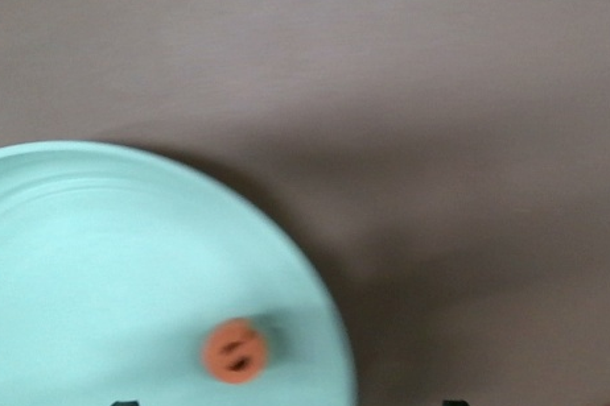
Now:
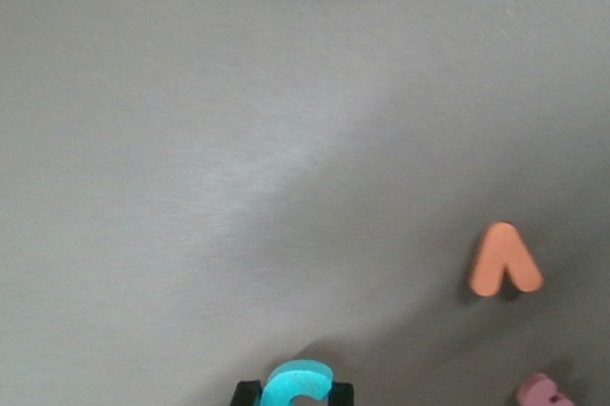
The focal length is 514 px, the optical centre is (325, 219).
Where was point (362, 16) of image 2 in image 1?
out of view
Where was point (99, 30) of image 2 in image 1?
out of view
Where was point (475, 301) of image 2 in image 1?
out of view
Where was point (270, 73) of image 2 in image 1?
out of view
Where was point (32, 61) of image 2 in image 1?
out of view
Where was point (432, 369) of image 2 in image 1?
out of view
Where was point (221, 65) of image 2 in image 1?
out of view
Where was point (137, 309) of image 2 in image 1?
out of view
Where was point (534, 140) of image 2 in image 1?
out of view
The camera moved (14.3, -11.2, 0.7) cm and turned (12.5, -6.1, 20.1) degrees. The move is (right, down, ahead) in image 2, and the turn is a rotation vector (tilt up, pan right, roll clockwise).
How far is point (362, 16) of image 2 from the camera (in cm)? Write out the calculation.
Same point in image 1: out of view, so can't triangulate
Depth by eye ≈ 17.9 cm
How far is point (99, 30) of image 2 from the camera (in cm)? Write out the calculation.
Same point in image 1: out of view, so can't triangulate
Depth by eye ≈ 18.4 cm
